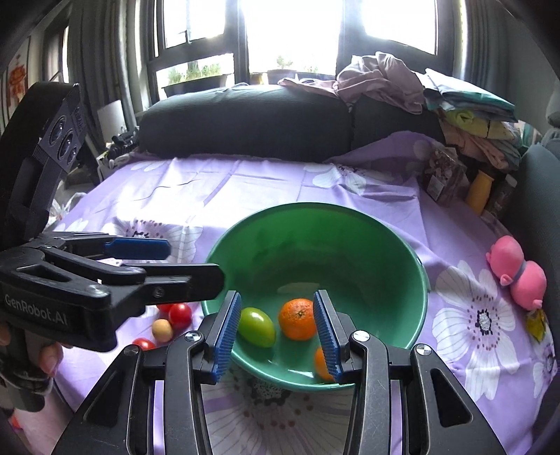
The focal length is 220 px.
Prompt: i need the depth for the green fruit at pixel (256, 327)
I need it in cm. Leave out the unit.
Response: 19.2

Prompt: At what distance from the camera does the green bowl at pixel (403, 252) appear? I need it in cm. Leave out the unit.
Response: 20.2

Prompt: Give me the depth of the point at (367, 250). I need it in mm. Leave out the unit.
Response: 247

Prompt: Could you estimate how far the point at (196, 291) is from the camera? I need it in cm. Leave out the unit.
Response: 9.8

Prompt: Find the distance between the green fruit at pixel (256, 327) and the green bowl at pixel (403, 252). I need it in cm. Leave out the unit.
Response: 16.8

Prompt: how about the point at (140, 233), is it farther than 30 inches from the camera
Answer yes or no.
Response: no

